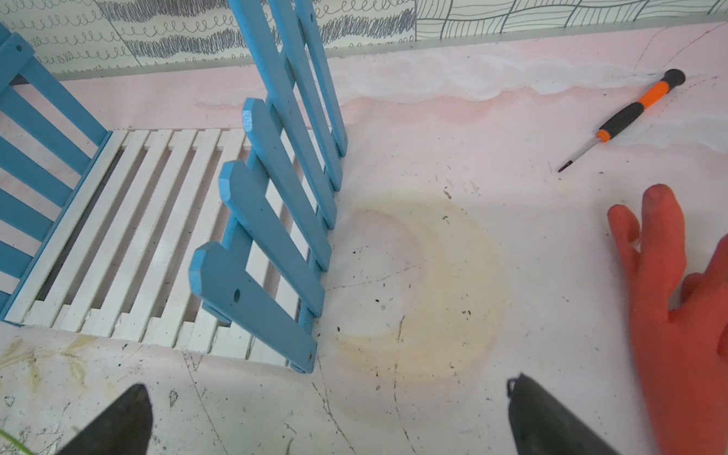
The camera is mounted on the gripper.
Relative to the camera, is the point at (240, 439) farther off than the point at (447, 32)?
(A) No
(B) Yes
Answer: A
Relative to the camera, is the point at (575, 5) farther off than the point at (44, 364)?
(A) No
(B) Yes
Answer: B
Relative to the camera, is the point at (544, 364) farther off than the point at (126, 258)?
(A) Yes
(B) No
Answer: B
What's the camera's distance to the point at (292, 63)?
(A) 101 centimeters
(B) 47 centimeters
(C) 213 centimeters
(D) 22 centimeters
Answer: D
